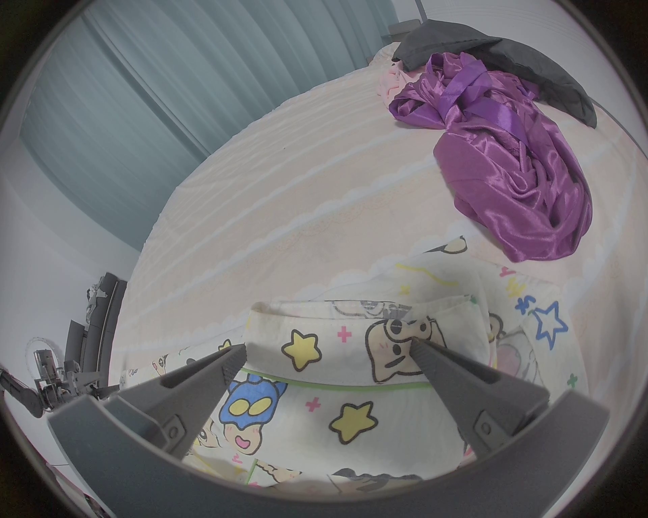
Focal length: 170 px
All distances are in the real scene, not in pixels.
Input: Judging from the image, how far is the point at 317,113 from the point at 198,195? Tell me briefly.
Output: 400 millimeters
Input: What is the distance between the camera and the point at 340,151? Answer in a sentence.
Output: I'd say 205 millimeters.
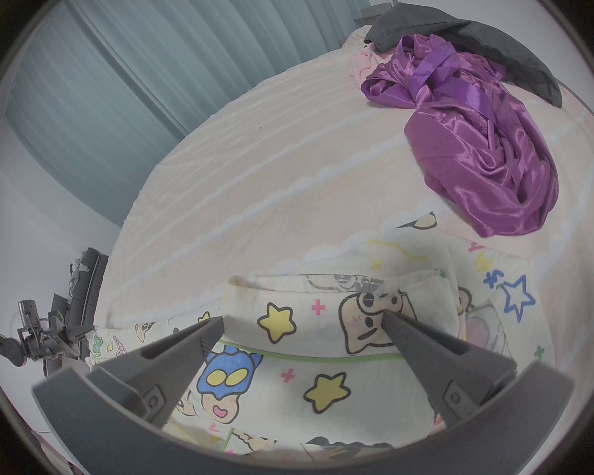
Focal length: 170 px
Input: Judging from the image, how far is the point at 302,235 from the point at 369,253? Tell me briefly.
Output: 51 millimeters
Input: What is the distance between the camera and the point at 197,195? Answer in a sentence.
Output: I'd say 262 millimeters.
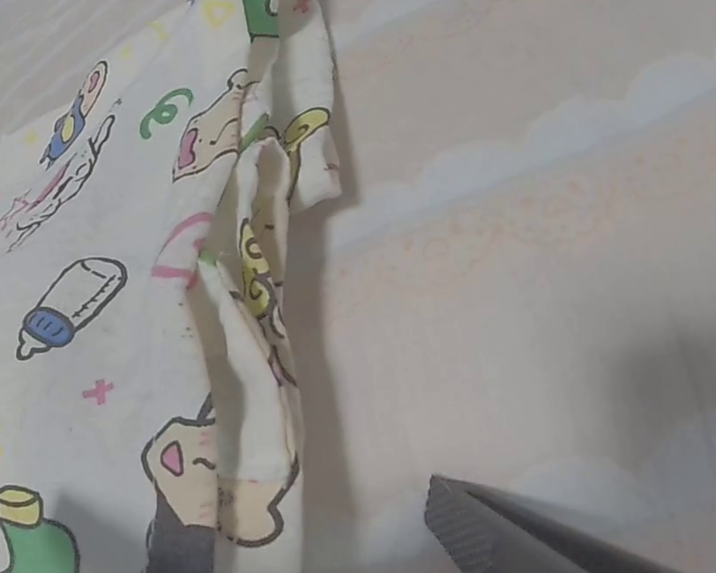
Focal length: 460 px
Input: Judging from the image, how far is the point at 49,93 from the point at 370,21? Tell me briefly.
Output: 268 millimeters
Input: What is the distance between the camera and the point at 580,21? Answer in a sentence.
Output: I'd say 120 millimeters.
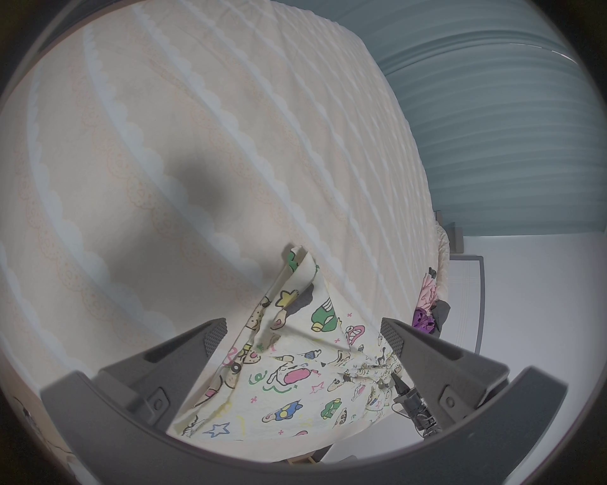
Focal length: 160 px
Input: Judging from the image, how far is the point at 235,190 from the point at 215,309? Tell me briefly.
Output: 98 millimeters
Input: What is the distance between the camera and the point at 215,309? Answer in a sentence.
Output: I'd say 114 millimeters.
